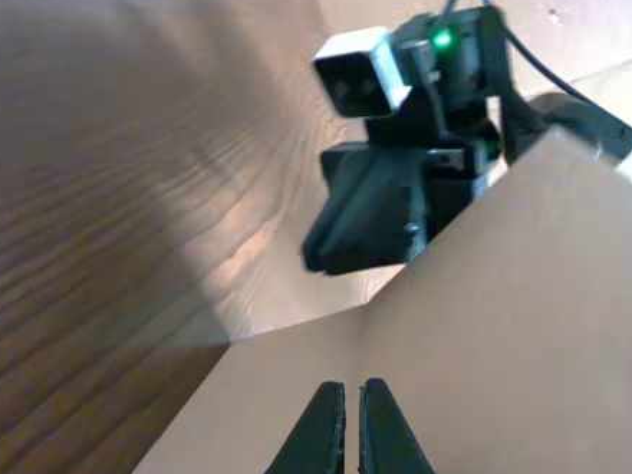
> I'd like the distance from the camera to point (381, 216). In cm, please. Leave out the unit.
24.9
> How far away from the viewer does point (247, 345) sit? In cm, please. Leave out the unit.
30.1
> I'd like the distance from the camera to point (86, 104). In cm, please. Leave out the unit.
26.2
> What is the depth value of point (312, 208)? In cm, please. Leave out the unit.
52.4
